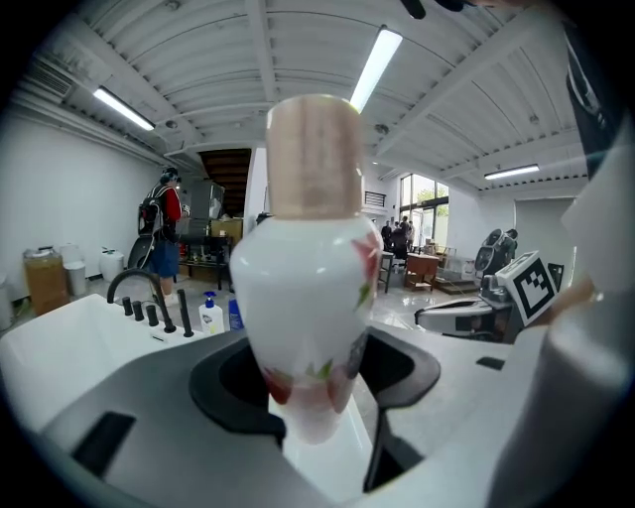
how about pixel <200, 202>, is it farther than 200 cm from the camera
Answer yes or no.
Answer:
yes
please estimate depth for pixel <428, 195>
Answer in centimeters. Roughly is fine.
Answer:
593 cm, roughly.
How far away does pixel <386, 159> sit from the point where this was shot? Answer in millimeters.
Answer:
Approximately 2754 mm.
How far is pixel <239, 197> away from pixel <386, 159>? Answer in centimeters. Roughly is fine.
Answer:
Approximately 401 cm.
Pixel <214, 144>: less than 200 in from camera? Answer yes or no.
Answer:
yes
